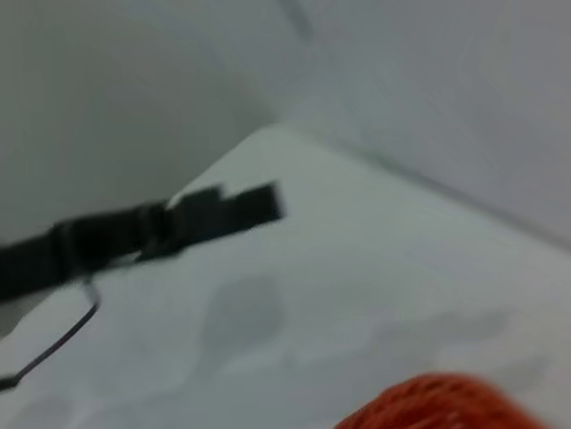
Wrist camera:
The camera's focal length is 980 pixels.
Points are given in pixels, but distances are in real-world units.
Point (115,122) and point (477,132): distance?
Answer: 643 millimetres
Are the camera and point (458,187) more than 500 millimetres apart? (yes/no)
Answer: yes
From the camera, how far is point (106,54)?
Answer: 1095 millimetres
